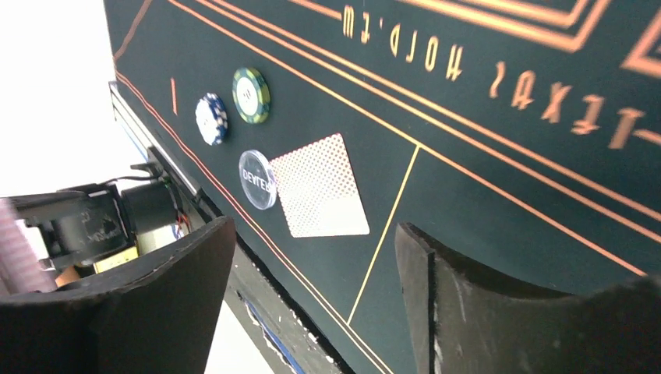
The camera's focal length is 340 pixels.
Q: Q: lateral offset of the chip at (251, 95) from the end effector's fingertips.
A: 0.050 metres left
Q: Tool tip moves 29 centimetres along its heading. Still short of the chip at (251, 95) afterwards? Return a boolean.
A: False
